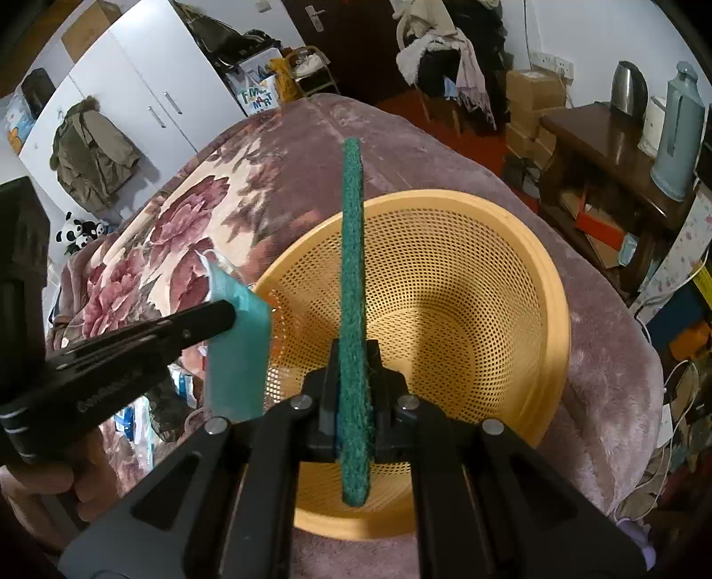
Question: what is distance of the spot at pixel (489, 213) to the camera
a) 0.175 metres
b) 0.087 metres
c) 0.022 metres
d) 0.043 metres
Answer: a)

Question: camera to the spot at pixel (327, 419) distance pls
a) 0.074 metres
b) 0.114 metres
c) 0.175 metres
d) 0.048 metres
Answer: a)

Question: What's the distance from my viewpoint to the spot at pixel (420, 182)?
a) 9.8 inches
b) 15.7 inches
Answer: b)

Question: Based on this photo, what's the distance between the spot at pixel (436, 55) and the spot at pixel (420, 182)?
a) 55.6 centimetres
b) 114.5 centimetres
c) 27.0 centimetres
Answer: b)

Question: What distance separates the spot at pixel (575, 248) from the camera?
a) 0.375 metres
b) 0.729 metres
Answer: b)

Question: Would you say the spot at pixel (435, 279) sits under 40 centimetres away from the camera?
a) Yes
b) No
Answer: a)

